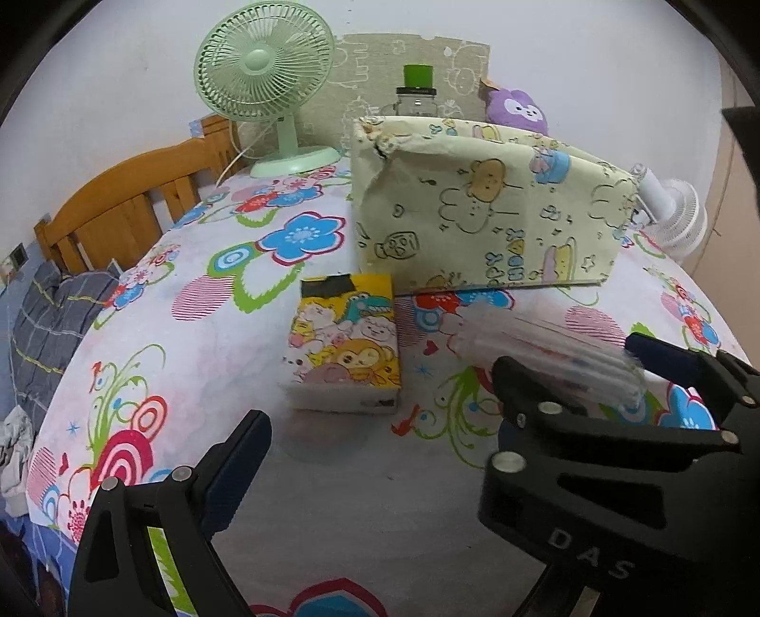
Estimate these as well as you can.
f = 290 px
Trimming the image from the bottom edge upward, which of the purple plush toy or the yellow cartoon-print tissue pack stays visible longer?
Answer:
the purple plush toy
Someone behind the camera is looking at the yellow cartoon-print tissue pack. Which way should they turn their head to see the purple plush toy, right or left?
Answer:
right
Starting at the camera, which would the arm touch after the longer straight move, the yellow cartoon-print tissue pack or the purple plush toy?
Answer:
the purple plush toy
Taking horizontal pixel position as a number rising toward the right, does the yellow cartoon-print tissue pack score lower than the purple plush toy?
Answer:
yes
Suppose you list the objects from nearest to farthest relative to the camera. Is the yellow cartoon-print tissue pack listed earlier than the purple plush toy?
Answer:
yes
